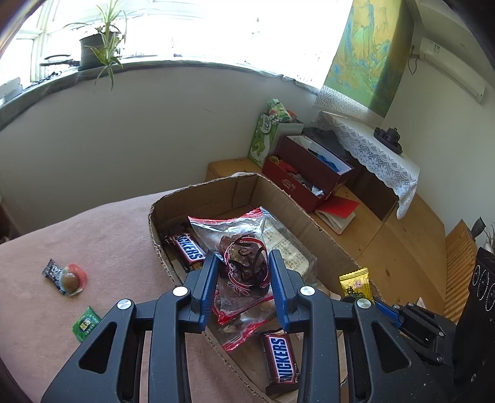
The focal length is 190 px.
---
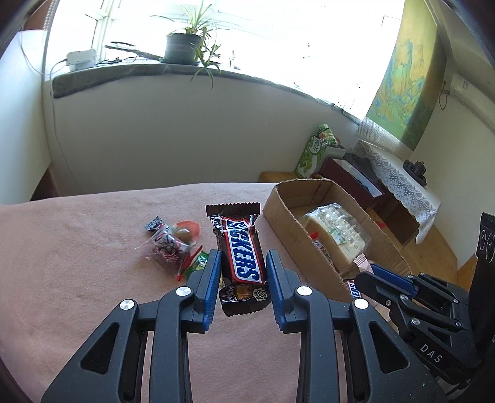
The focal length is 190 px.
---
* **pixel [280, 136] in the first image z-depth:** 78.4 cm
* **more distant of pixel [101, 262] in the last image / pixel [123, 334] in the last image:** pixel [101, 262] in the last image
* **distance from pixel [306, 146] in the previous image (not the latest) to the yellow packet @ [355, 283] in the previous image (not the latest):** 79.1 cm
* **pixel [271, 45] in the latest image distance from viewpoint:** 105.6 cm
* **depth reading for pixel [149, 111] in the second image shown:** 51.1 cm
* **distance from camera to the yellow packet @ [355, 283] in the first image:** 13.3 cm
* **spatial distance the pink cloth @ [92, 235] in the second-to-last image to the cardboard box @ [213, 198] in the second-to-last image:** 18.4 cm
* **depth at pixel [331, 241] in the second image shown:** 26.7 cm
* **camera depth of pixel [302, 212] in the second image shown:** 35.1 cm
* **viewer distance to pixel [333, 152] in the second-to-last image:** 86.6 cm
